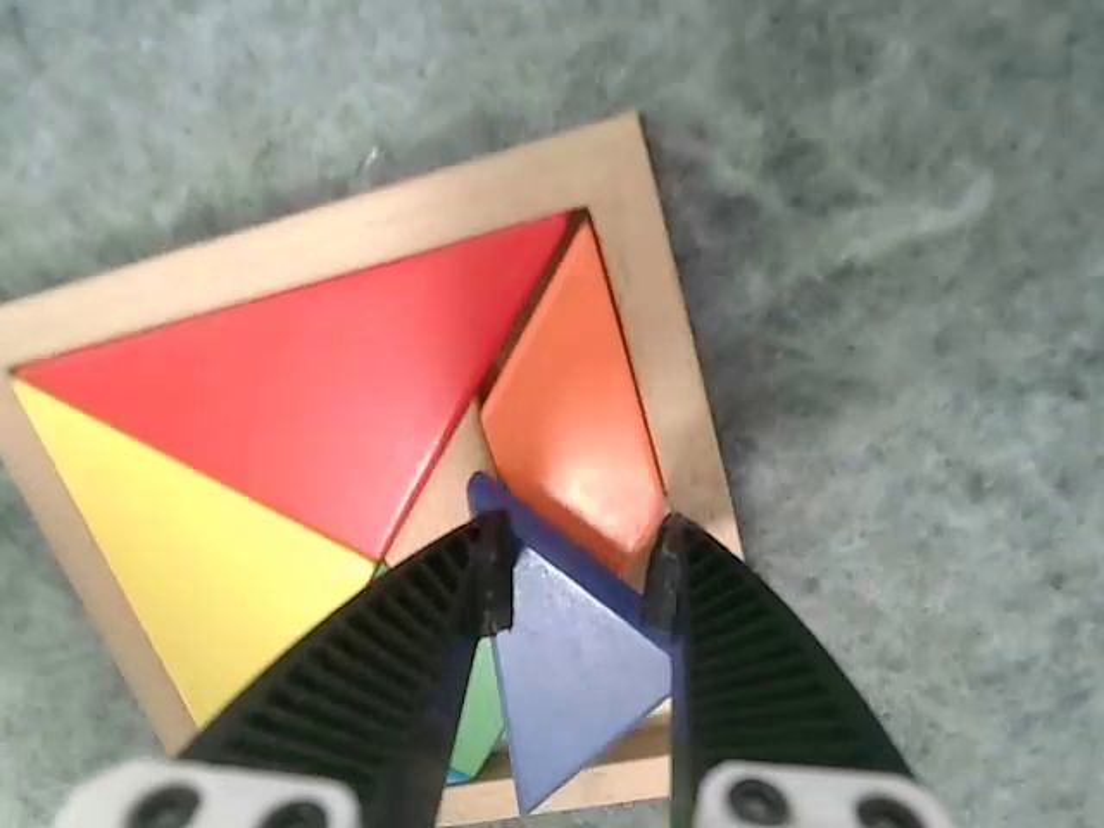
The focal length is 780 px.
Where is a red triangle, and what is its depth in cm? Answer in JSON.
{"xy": [316, 397], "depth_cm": 12.7}
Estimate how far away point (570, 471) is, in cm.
12.6
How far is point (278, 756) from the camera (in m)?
0.079
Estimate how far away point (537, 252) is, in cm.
11.3
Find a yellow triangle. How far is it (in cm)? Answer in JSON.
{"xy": [225, 578], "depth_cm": 14.4}
